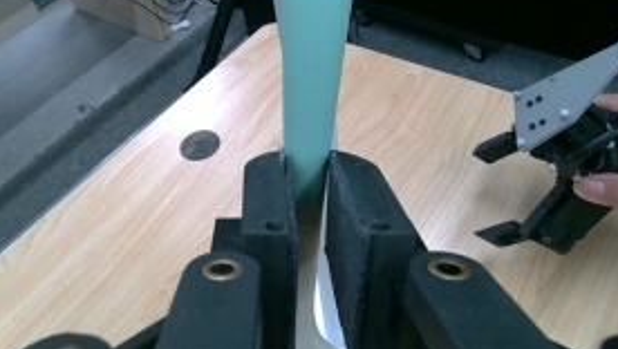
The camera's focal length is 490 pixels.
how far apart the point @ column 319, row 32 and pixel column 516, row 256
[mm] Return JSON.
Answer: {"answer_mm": 423}
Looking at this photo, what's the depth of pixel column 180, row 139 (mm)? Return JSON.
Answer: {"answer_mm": 576}
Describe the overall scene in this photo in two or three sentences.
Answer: A black gripper at the bottom of the view is over a light wood-grain table, with a long mint-green object between its jaws. On the right, part of a hand is next to another black gripper-like device with a grey metal plate. Grey flooring is visible beyond the table.
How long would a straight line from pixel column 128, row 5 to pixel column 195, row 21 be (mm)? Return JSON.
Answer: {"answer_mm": 248}
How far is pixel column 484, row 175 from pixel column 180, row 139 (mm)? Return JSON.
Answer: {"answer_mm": 341}
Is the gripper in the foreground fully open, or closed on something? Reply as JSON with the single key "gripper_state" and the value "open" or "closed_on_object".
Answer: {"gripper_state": "closed_on_object"}
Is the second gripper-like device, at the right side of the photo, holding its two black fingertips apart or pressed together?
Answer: Its two black fingertips are held apart.
